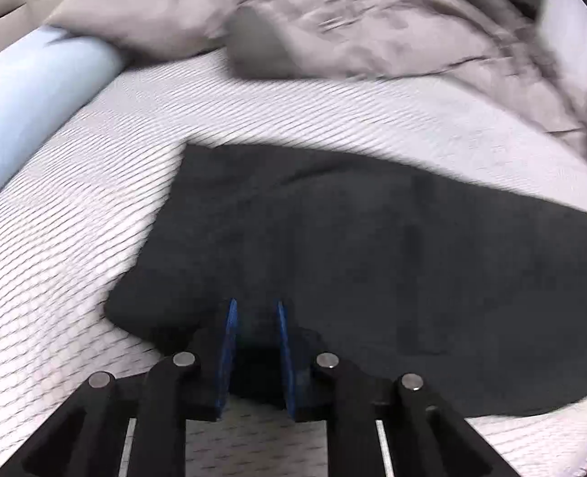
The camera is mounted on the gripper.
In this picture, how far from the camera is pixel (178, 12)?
approximately 35 centimetres
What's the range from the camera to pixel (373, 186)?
approximately 24 centimetres
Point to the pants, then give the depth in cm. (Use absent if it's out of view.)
(402, 258), 20 centimetres
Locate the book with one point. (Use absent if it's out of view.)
absent
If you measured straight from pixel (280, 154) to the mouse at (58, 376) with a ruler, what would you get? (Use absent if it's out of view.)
absent
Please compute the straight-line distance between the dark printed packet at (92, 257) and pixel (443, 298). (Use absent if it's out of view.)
absent
